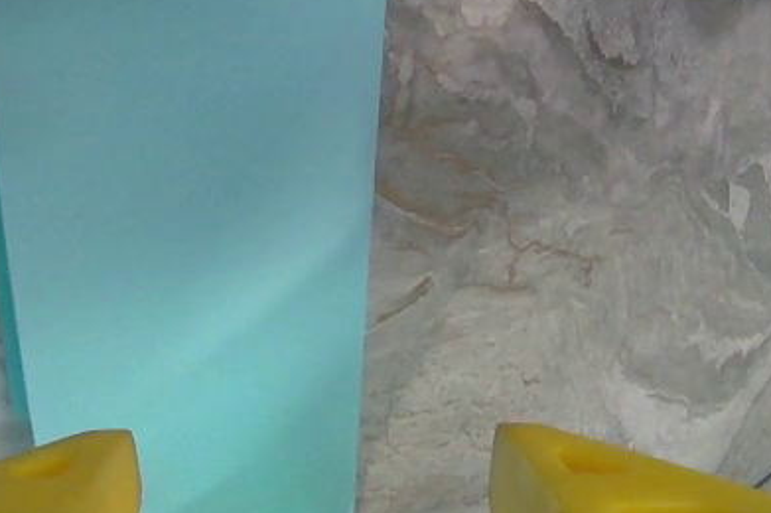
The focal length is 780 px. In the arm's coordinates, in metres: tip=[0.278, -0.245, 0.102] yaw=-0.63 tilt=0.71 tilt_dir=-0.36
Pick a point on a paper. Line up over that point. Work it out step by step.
Paper: at (178, 75)
Where the gripper would land: (59, 276)
Error right in the image ≈ 0.027 m
Error up in the image ≈ 0.037 m
Image right, in the arm's axes = (cos(yaw), sin(yaw)) = (cos(-0.63), sin(-0.63)) = (0.808, -0.589)
Image up, in the arm's axes = (-sin(yaw), cos(yaw)) = (0.589, 0.808)
Move = error right * image right + error up * image up = 0.027 * (0.808, -0.589) + 0.037 * (0.589, 0.808) = (0.044, 0.014) m
Goal = tip + move = (0.278, -0.245) + (0.044, 0.014) = (0.322, -0.231) m
Distance to move = sqrt(0.044^2 + 0.014^2) = 0.046 m
Already lined up (within 0.02 m)? 0.046 >= 0.02, so no
